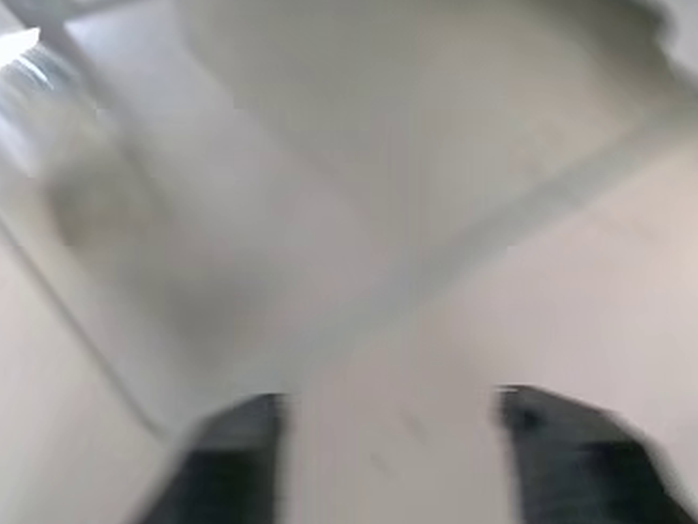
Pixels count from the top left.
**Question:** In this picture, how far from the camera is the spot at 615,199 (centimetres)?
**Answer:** Estimated at 19.0 centimetres.

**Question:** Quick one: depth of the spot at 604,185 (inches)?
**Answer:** Close to 7.6 inches.

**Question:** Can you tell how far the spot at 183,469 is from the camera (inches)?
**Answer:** It's 3.0 inches away.

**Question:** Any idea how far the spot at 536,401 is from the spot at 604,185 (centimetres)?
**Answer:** Roughly 11.2 centimetres.

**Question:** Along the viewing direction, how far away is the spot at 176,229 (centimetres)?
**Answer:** Maybe 18.2 centimetres.

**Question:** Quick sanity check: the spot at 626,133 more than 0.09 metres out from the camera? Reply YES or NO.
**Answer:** YES.

